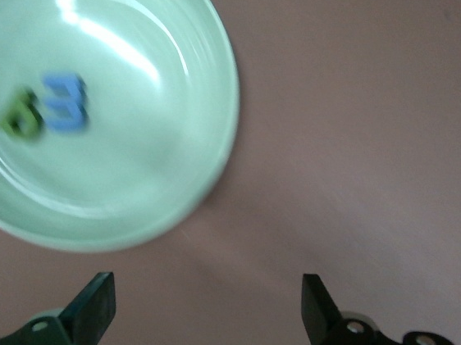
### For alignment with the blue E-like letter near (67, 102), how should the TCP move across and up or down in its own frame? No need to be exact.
The sideways and vertical offset from the gripper's axis to the blue E-like letter near (67, 102) is 4 in to the left and 4 in up.

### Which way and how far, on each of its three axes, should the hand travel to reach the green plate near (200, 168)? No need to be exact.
Move 0 in to the left, 2 in up and 2 in forward.

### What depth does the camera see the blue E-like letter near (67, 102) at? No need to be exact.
It's roughly 8 in from the lens.

